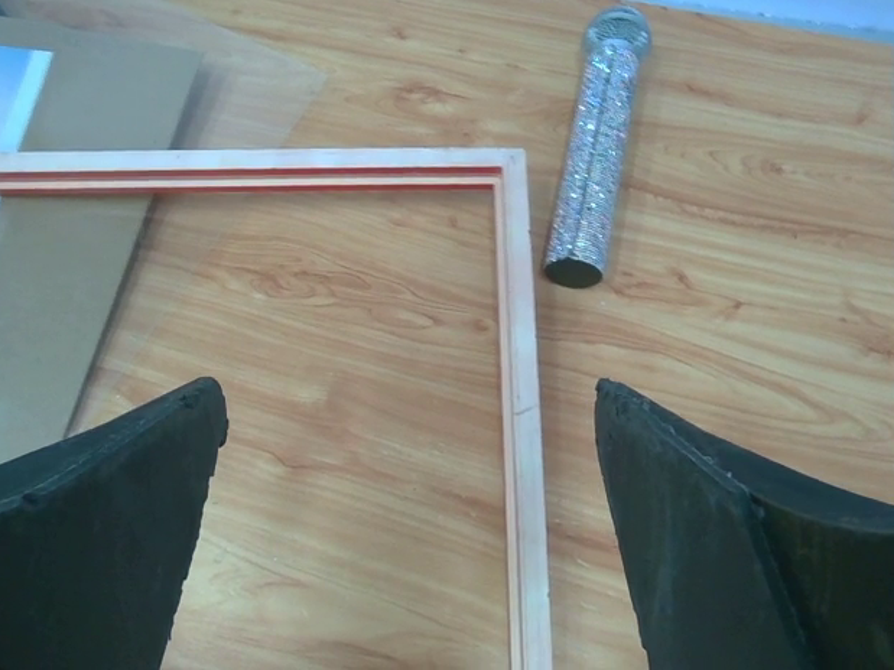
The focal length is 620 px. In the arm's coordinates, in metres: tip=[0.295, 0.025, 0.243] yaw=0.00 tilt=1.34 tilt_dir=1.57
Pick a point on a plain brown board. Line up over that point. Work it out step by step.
Plain brown board: at (22, 344)
Where the gripper would land: (429, 529)
Offset right in the picture ≈ -0.265 m
Offset up in the picture ≈ 0.113 m
Picture right, in the arm's axes = (cos(yaw), sin(yaw)) = (cos(0.00), sin(0.00)) = (1.000, 0.000)
Picture up, in the arm's axes = (-sin(yaw), cos(yaw)) = (0.000, 1.000)
Move = offset right · picture right + offset up · picture up = -0.265 · (1.000, 0.000) + 0.113 · (0.000, 1.000) = (-0.265, 0.113) m
New position = tip + move = (0.295, 0.025) + (-0.265, 0.113) = (0.030, 0.138) m
Distance to move = √((-0.265)² + 0.113²) = 0.288 m
Lined up already (within 0.02 m)? 0.288 ≥ 0.02, so no
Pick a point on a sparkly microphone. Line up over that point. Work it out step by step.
Sparkly microphone: at (614, 42)
Where the gripper would land: (429, 529)
Offset right in the picture ≈ 0.137 m
Offset up in the picture ≈ 0.335 m
Picture right, in the arm's axes = (cos(yaw), sin(yaw)) = (cos(0.00), sin(0.00)) = (1.000, 0.000)
Picture up, in the arm's axes = (-sin(yaw), cos(yaw)) = (0.000, 1.000)
Move = offset right · picture right + offset up · picture up = 0.137 · (1.000, 0.000) + 0.335 · (0.000, 1.000) = (0.137, 0.335) m
New position = tip + move = (0.295, 0.025) + (0.137, 0.335) = (0.432, 0.360) m
Distance to move = √(0.137² + 0.335²) = 0.362 m
Lined up already (within 0.02 m)? 0.362 ≥ 0.02, so no
